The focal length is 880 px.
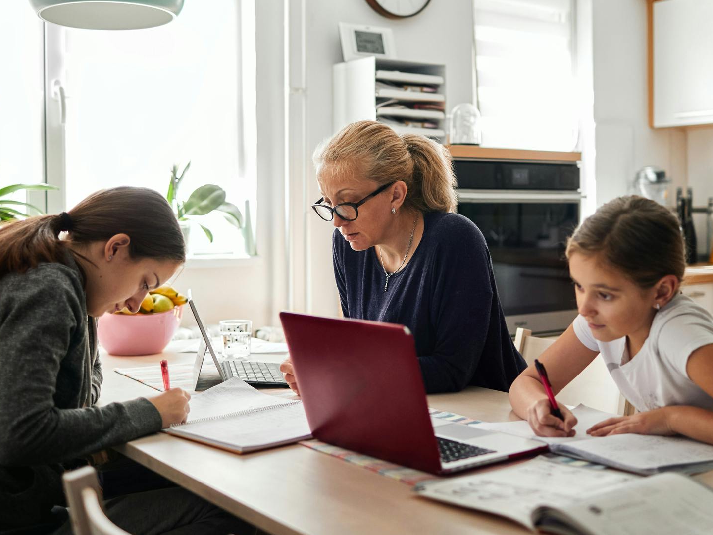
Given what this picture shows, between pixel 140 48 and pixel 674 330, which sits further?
pixel 140 48

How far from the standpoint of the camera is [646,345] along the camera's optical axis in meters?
1.43

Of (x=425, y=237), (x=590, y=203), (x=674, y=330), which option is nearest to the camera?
(x=674, y=330)

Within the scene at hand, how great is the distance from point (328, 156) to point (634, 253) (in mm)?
886

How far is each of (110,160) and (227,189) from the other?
0.44m

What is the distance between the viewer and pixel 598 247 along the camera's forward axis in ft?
4.56

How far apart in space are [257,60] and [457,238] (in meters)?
1.59

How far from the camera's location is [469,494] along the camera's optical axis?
1077 mm

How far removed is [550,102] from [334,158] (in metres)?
2.40

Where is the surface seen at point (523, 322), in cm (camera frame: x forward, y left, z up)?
(345, -66, -22)

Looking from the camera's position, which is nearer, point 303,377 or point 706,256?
point 303,377

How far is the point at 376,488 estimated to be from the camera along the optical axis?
115 cm

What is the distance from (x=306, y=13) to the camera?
3.27m

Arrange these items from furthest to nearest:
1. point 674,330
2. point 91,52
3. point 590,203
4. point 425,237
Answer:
point 590,203
point 91,52
point 425,237
point 674,330

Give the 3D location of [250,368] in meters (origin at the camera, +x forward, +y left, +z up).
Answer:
(2.03, 0.24, -0.23)

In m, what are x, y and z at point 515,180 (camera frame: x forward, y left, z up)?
(3.38, -0.62, 0.34)

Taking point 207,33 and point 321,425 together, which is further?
point 207,33

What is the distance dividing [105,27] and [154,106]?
89cm

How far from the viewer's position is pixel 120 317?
7.71 feet

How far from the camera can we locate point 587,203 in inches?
163

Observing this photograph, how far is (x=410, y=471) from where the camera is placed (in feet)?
3.98

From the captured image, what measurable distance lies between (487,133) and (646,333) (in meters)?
2.57

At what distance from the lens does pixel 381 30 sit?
3.40 m
